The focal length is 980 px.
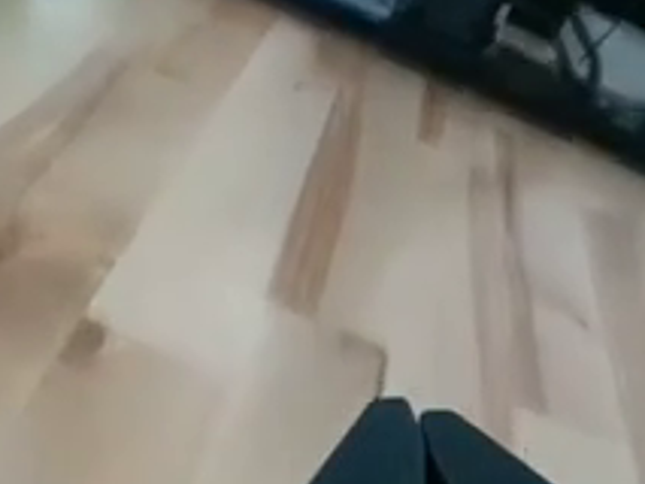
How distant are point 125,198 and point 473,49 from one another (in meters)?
0.29

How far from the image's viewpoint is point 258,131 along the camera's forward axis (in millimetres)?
404

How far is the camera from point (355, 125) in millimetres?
449

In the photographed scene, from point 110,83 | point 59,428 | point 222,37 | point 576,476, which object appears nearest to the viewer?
point 59,428

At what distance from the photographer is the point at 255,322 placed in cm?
29.2

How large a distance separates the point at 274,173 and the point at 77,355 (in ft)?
0.48

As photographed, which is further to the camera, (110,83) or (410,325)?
(110,83)

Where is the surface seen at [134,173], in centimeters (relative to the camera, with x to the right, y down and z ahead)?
(-6.4, -2.3, 33.7)

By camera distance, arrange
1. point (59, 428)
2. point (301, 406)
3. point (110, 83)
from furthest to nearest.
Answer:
1. point (110, 83)
2. point (301, 406)
3. point (59, 428)

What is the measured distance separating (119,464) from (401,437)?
145 mm

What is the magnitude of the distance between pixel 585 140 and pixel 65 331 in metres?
0.38

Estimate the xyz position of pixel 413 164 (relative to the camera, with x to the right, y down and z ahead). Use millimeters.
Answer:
(41, -34, 440)

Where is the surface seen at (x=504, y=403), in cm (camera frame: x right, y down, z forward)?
(5.8, 5.1, 30.8)

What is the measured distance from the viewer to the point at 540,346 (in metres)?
0.35

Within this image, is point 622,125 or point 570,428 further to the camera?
point 622,125

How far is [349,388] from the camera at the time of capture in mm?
283

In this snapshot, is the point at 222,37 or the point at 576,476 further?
the point at 222,37

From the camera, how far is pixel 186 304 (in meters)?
0.29

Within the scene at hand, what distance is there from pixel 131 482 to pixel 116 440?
0.51 inches

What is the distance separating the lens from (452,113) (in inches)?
20.22

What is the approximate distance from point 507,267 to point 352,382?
125mm

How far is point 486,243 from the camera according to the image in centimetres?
40.0

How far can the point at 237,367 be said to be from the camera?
27.1 cm
